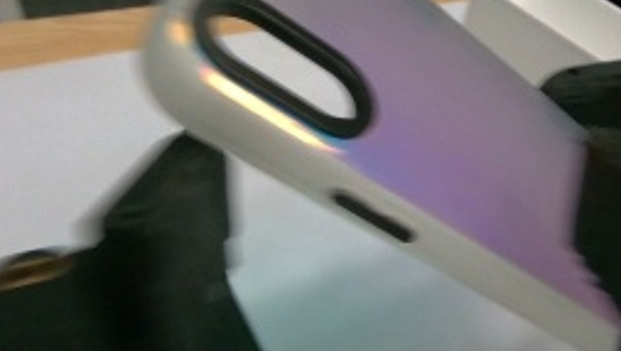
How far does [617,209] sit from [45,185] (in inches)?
11.95

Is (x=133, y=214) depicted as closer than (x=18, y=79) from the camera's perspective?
Yes

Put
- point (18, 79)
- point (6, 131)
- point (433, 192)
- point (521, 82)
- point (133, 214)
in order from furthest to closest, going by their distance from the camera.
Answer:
point (18, 79)
point (6, 131)
point (521, 82)
point (433, 192)
point (133, 214)

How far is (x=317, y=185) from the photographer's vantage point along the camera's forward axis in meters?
0.08

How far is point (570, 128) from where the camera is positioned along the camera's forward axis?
146 mm

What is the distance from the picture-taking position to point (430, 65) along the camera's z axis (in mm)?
114

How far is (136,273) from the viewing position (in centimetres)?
6.6

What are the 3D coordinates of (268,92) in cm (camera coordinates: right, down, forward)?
(-0.6, -1.2, 7.6)

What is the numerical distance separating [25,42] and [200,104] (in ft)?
1.40

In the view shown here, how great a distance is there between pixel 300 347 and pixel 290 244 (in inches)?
2.45

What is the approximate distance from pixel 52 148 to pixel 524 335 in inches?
11.49

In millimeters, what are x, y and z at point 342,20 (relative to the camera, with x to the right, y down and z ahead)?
(6, -30, 100)

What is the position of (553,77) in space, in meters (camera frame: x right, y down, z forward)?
(0.072, -0.029, 0.151)

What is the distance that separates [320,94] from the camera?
0.41m

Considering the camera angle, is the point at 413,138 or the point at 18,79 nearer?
the point at 413,138

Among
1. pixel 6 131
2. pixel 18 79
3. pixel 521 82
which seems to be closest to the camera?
pixel 521 82

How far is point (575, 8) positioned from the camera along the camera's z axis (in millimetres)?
419

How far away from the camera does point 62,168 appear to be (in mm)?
321

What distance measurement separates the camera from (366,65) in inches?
3.82

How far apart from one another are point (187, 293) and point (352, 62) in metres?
0.05

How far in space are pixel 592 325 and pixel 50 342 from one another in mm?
95

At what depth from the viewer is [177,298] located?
0.07m

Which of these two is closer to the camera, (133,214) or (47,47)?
(133,214)
